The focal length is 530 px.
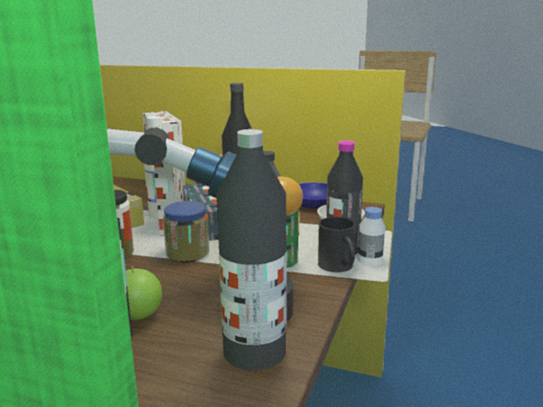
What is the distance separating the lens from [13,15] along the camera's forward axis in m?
0.187

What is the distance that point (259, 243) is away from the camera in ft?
2.112

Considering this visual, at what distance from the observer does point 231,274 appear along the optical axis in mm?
666

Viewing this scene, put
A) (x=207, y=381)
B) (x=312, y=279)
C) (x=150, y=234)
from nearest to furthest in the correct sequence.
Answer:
1. (x=207, y=381)
2. (x=312, y=279)
3. (x=150, y=234)

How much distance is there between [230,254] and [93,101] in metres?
0.465

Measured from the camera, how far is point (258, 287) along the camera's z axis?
66.3 cm

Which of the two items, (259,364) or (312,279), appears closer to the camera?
(259,364)

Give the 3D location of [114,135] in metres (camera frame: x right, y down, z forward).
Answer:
(-0.251, -0.109, 0.846)

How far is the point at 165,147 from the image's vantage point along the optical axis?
853 mm

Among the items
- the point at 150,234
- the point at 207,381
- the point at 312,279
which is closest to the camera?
the point at 207,381

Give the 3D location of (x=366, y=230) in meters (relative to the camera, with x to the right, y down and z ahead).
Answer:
(0.172, 0.049, 0.975)

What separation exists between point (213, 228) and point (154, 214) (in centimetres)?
19.6

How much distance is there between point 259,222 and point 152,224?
61.6cm

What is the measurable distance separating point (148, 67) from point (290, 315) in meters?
1.017

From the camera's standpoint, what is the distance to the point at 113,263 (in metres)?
0.227

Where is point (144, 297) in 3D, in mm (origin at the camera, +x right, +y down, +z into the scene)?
(-189, 140, 787)

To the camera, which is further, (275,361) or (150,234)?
(150,234)

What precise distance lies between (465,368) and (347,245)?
98.0 cm

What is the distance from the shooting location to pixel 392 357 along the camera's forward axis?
174.3 centimetres

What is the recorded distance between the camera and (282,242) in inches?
26.31

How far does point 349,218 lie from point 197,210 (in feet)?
0.937

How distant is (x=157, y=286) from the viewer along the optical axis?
2.658 feet
